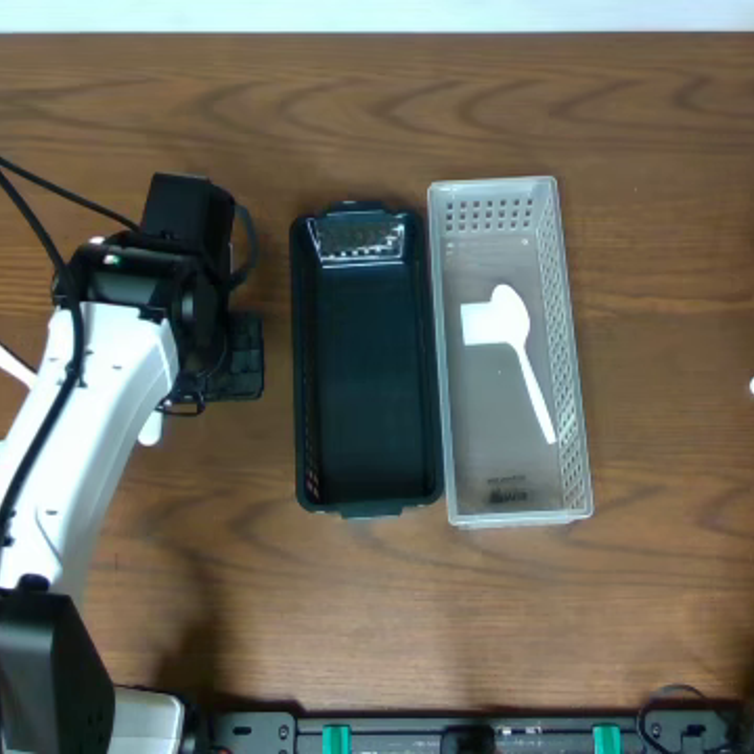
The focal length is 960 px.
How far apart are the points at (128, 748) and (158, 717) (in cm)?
4.9
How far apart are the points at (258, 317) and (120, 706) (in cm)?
30.0
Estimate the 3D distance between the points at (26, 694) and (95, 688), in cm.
5.2
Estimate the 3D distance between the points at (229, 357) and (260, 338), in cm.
3.1
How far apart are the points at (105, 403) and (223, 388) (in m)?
0.234
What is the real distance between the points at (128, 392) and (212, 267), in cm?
15.8
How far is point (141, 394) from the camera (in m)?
0.530
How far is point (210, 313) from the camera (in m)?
0.604
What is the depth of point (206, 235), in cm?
64.5
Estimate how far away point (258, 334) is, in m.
0.737
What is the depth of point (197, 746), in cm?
70.4
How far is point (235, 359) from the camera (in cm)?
73.3
